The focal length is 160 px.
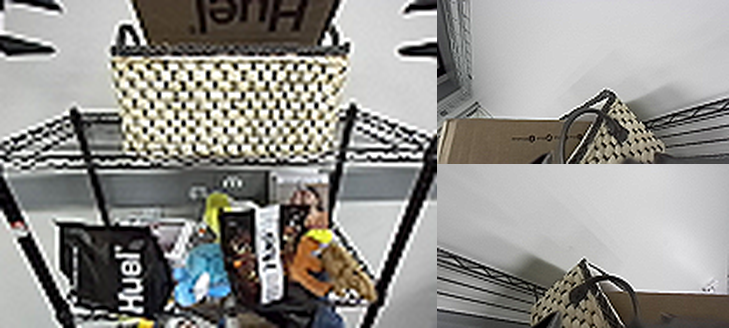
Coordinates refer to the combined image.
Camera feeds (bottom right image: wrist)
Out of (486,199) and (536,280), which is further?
(536,280)

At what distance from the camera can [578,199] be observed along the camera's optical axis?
432 millimetres

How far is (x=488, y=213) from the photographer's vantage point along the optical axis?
354mm

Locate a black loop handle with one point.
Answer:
(606, 280)

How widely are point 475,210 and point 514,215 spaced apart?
0.258 feet

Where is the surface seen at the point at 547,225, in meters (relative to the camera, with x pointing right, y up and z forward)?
(-0.094, 0.068, 0.438)

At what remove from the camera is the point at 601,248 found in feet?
1.92

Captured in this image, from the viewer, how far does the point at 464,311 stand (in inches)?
17.55

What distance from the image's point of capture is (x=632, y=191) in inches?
19.54

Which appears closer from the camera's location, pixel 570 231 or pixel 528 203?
pixel 528 203

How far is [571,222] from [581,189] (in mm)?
98

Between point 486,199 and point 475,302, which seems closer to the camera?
point 486,199

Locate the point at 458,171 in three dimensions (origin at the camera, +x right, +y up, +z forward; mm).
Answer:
(-230, 147, 291)

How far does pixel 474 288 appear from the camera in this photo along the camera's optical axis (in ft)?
1.43

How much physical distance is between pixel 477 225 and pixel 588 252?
0.34 m

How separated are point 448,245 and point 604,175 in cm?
41.9

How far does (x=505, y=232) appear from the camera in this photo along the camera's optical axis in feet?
1.30

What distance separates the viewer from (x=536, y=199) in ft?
1.26
